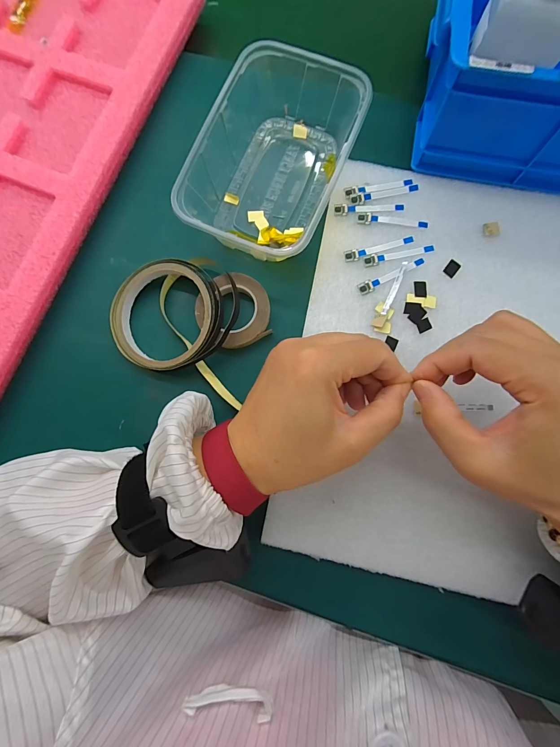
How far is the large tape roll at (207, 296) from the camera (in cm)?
27.8
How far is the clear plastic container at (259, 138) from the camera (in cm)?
28.0
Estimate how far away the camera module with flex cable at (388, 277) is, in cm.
27.7
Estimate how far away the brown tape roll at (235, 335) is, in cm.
28.1
